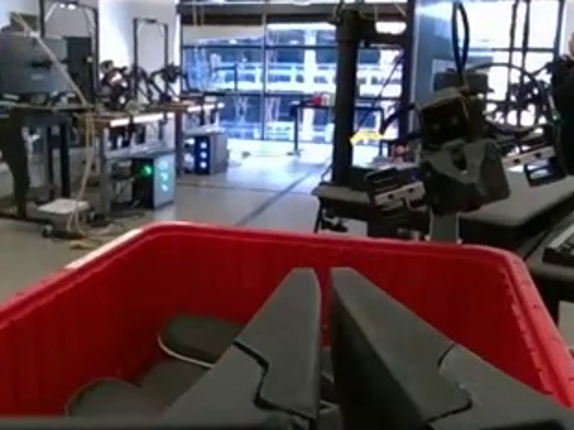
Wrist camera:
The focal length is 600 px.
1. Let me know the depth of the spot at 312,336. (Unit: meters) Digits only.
0.079
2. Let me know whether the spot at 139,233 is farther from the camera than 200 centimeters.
no
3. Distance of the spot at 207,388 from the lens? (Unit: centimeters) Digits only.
6.5
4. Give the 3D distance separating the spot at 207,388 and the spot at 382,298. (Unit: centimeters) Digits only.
3.5
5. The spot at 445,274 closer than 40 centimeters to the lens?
no
